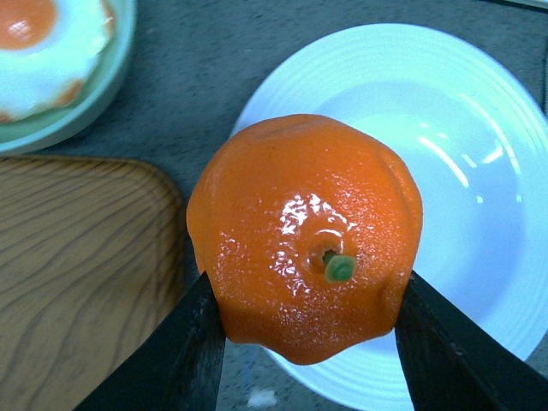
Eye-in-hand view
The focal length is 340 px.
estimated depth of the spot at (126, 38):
143 millimetres
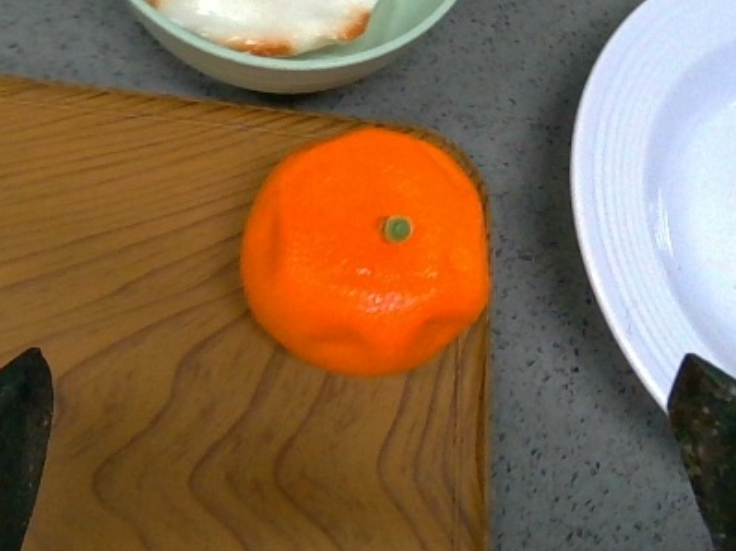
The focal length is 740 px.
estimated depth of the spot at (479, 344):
254 millimetres
